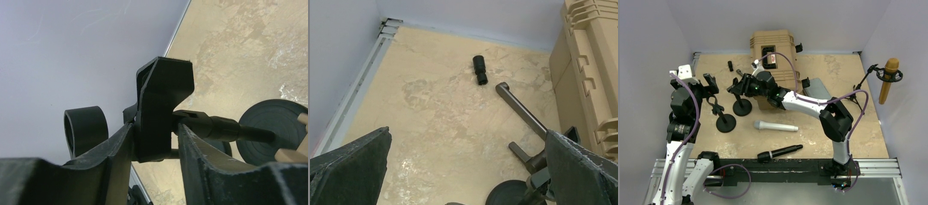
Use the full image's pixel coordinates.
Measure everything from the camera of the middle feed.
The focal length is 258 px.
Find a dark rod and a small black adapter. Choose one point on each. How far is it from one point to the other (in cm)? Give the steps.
Dark rod: pixel (520, 108), depth ≈ 54.5 cm
Small black adapter: pixel (480, 70), depth ≈ 59.2 cm
Gap in the image plane ≈ 12.0 cm
Depth gap = 59.2 − 54.5 = 4.7 cm
Straight-line distance = √(gap in the image plane² + depth gap²) = √(12.0² + 4.7²) = 12.9 cm
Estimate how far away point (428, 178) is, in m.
0.452
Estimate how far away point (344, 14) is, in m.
0.530
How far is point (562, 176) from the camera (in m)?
0.115
